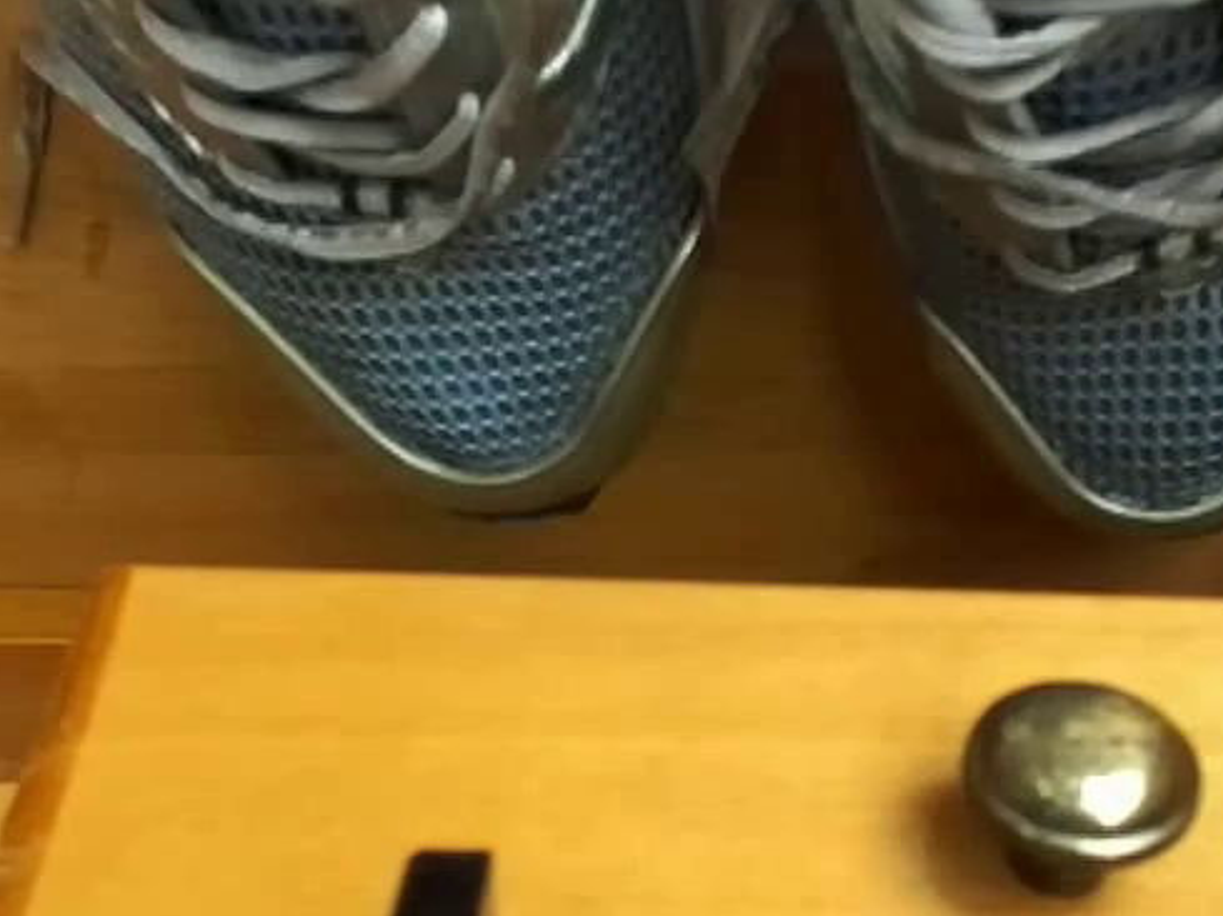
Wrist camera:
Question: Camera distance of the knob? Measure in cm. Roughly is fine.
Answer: Around 16cm

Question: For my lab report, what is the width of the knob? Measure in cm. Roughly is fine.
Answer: Around 2cm

